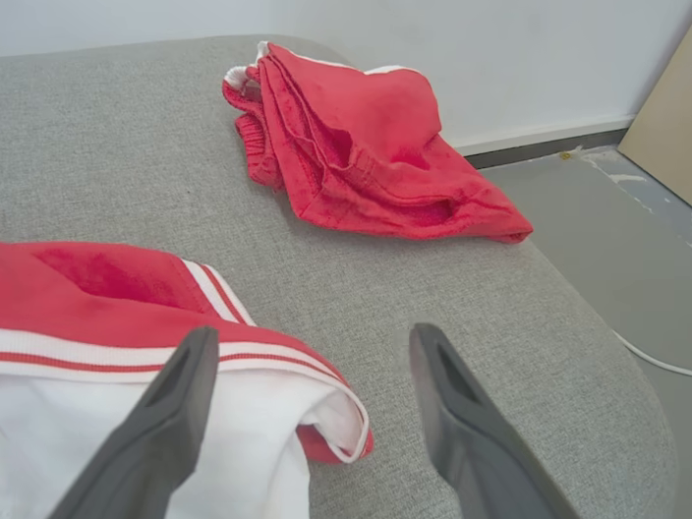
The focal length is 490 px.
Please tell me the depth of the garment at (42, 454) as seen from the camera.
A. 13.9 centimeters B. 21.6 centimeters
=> A. 13.9 centimeters
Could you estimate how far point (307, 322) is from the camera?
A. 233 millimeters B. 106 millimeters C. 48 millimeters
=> A. 233 millimeters
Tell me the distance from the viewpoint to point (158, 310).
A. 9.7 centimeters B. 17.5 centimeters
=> B. 17.5 centimeters
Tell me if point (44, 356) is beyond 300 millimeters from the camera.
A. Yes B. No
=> B. No
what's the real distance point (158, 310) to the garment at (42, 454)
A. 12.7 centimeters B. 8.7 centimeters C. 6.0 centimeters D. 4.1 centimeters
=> C. 6.0 centimeters
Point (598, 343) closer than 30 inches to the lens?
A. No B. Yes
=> B. Yes
